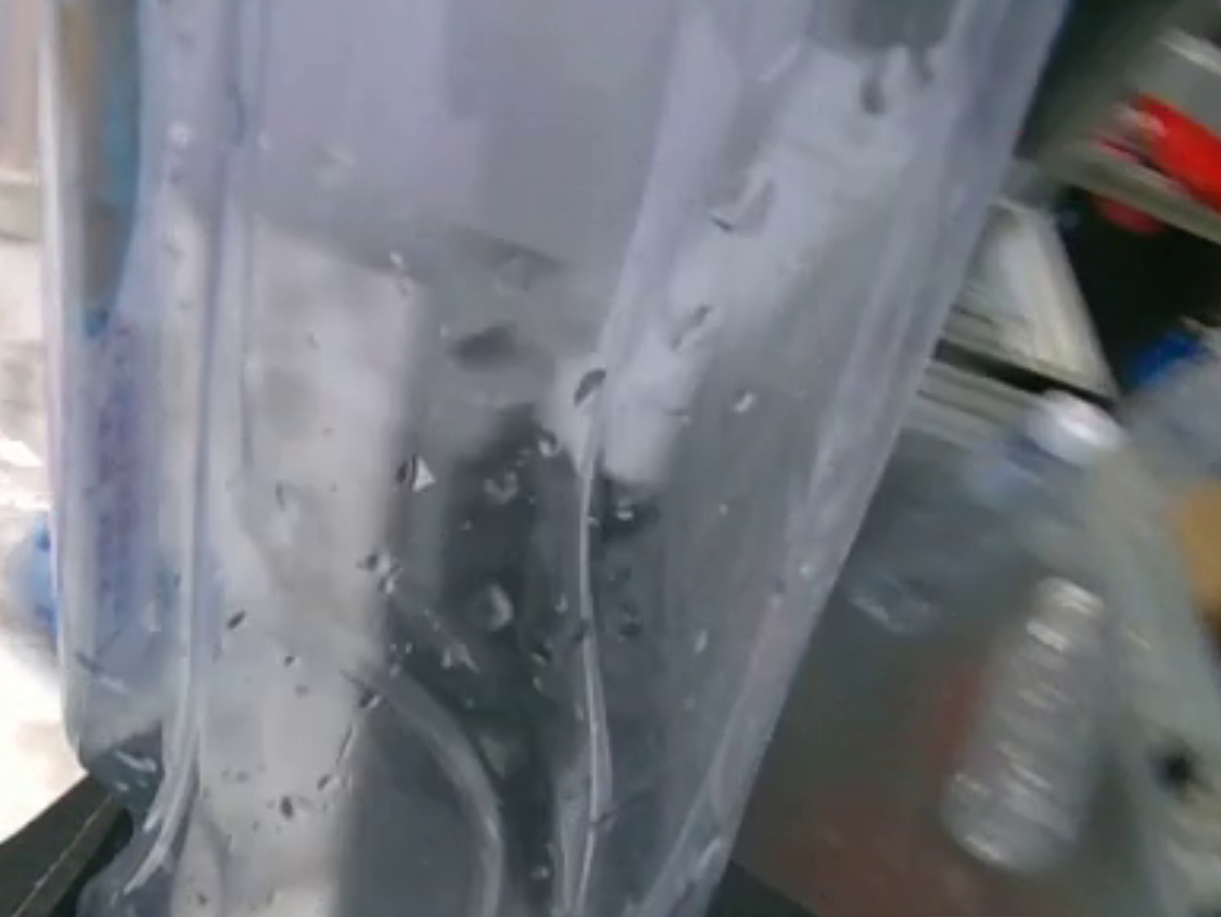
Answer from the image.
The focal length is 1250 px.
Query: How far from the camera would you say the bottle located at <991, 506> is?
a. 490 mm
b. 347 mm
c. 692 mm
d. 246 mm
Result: c. 692 mm
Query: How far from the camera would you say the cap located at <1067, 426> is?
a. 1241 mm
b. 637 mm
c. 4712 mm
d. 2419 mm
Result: b. 637 mm
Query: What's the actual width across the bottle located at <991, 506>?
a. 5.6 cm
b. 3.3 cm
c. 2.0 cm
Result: a. 5.6 cm
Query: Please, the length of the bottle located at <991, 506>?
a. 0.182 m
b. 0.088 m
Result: a. 0.182 m
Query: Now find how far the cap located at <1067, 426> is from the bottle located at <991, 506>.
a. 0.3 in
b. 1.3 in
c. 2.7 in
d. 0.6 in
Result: c. 2.7 in
